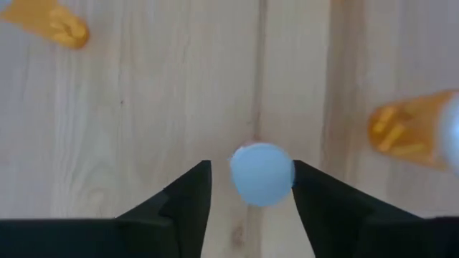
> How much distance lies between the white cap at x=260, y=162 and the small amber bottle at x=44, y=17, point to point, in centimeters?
14.3 centimeters
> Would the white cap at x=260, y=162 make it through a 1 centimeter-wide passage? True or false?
false
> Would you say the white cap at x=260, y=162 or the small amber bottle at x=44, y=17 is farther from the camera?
the small amber bottle
